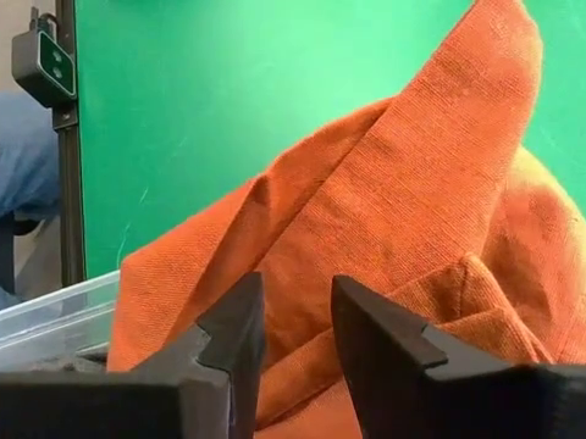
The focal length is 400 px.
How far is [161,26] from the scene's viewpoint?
1.197 ft

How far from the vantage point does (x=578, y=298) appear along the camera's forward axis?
106 mm

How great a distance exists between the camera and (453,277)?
9.5 cm

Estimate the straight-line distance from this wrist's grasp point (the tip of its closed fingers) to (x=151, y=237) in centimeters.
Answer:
22.0

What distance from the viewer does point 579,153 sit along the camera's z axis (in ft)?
0.954

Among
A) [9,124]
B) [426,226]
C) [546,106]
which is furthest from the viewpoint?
[9,124]

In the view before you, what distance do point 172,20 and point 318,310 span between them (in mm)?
355

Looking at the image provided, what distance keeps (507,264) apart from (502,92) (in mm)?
45

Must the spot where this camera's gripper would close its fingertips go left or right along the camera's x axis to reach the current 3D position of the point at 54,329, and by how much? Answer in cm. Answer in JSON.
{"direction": "left", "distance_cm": 9.6}

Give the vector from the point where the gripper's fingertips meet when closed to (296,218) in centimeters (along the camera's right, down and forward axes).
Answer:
(-0.2, -2.0, 0.1)

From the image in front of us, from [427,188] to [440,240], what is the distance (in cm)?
1.4

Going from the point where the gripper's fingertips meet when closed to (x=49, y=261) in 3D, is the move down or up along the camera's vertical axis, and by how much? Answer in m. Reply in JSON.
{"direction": "down", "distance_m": 0.103}

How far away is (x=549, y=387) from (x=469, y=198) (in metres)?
0.070

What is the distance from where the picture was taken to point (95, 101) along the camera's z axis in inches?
13.54

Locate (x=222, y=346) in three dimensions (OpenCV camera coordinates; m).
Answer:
(-0.012, 0.021, 0.064)

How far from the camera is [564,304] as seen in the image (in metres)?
0.106

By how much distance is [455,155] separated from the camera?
4.08 inches

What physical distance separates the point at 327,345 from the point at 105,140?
29.8 cm

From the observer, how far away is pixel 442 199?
0.103m

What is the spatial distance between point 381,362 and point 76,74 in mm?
386

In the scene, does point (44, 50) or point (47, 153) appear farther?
point (47, 153)

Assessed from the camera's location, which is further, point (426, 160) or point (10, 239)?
point (10, 239)

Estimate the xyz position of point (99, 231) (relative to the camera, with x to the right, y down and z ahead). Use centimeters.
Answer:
(-15.4, 0.9, 30.4)

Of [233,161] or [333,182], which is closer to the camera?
[333,182]

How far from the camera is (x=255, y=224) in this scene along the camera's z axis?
10.7 centimetres

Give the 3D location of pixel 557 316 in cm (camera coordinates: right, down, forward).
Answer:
(6.7, 2.5, 10.6)

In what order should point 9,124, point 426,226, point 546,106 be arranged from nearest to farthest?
1. point 426,226
2. point 546,106
3. point 9,124
